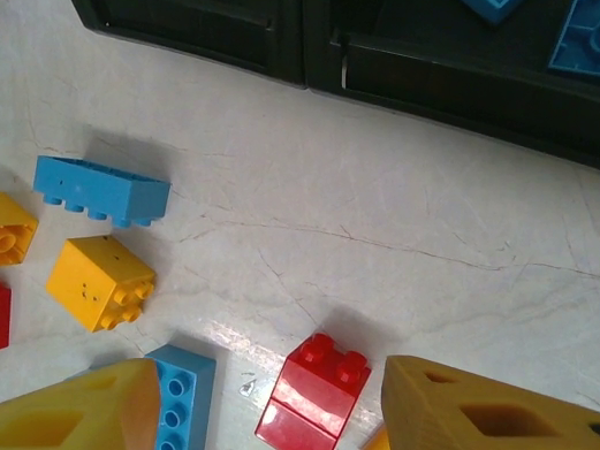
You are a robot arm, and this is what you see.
If a laser pointer held at the stray blue brick @ (182, 406) put its dot on the red brick @ (314, 401), in which direction across the image was it shining, right or left?
A. left B. right
Answer:
B
To carry something from the stray blue brick @ (182, 406) over to the red brick @ (314, 401), which direction in the camera image does the arm travel, left or right?
A. left B. right
Answer:
B
